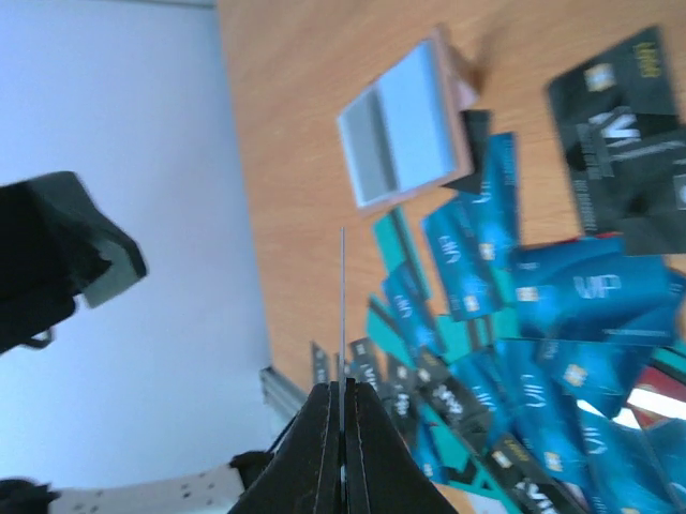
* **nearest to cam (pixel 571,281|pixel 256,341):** pixel 571,281
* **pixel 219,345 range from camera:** 82.9 cm
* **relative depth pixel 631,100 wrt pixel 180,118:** -57.4 cm
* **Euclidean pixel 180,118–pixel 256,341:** 45.4 cm
